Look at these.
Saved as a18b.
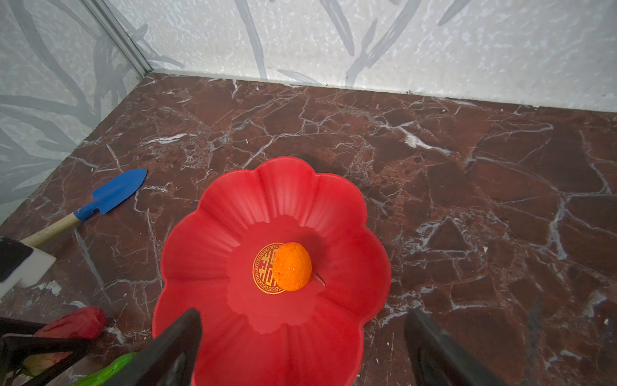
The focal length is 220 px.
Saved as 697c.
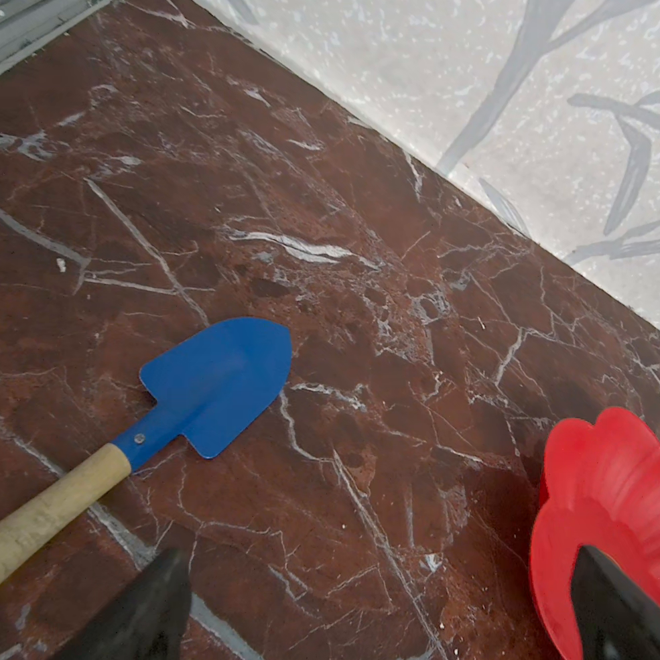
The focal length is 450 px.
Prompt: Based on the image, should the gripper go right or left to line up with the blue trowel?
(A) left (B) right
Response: (A) left

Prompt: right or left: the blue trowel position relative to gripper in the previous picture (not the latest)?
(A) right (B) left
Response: (B) left

